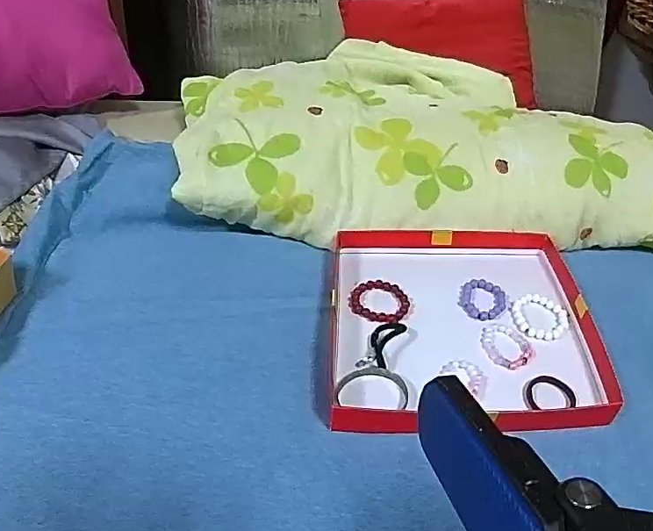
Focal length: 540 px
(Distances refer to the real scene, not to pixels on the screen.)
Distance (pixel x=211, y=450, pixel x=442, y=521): 0.19 m.
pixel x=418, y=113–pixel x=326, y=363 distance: 0.37 m.
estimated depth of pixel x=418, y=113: 0.70 m.
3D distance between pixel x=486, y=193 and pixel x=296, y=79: 0.32 m.
